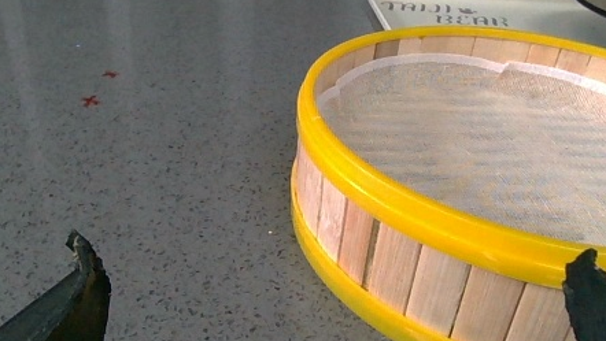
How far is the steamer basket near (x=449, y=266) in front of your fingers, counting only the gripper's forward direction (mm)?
68 millimeters.
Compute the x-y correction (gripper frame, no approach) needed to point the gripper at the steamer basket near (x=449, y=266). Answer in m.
0.048 meters right / 0.059 meters down.
